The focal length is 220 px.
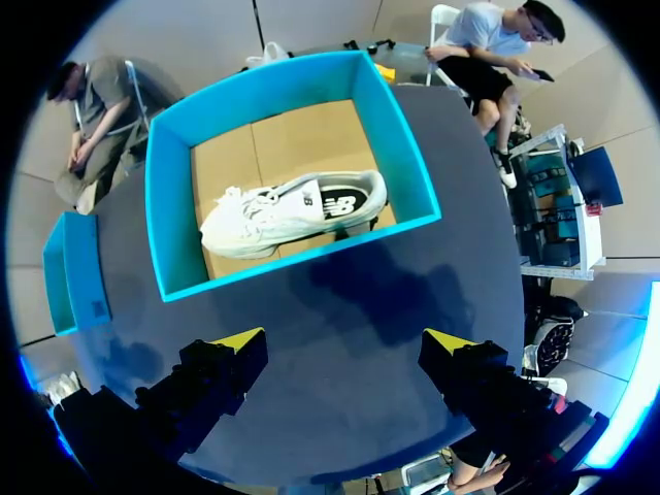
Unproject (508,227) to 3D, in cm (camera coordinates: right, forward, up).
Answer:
(39.9, 41.6, 6.4)

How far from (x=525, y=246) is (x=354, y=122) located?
1.38 m

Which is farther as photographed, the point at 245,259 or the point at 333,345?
the point at 333,345

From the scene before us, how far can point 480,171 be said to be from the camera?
1.340 ft

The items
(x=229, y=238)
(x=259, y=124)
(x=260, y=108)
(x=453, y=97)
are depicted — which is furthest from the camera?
(x=453, y=97)

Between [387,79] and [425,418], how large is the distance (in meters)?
1.67

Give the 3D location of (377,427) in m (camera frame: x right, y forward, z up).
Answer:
(0.076, 0.376, -0.398)

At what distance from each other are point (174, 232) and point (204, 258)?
90 millimetres

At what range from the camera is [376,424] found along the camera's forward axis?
1.232 ft

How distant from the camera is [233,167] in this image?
1.130ft

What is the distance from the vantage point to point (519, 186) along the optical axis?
3.185 feet

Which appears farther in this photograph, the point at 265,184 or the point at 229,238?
the point at 265,184

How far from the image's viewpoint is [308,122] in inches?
14.15

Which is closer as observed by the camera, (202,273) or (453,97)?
(202,273)

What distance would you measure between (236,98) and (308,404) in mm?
587

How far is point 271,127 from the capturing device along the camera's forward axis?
1.154 feet

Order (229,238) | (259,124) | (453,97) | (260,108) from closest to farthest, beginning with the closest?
(229,238) → (260,108) → (259,124) → (453,97)

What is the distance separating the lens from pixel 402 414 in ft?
1.25

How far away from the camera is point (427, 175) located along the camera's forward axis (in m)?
0.24

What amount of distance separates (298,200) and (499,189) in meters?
0.47

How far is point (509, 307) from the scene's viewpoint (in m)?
0.41

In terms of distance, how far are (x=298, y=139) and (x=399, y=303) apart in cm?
35.6

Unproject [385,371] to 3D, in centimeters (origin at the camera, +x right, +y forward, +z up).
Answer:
(8.0, 37.8, -23.2)
